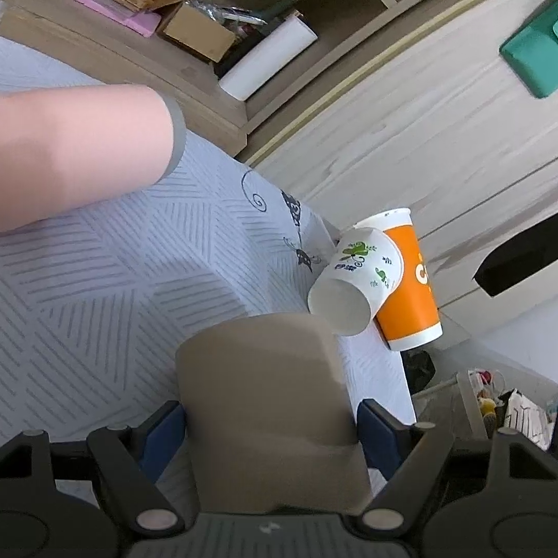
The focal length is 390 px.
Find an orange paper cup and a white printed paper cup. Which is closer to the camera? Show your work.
Orange paper cup: pixel (407, 317), depth: about 36.1 cm
White printed paper cup: pixel (364, 271), depth: about 28.6 cm
Compare the depths: 28.6 < 36.1
Closer to the camera: white printed paper cup
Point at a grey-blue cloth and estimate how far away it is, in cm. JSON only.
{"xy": [57, 324], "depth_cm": 15.1}
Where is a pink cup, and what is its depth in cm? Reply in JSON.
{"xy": [31, 157], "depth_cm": 11.8}
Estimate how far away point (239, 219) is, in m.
0.285
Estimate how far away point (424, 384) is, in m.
1.259
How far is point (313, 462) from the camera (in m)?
0.129
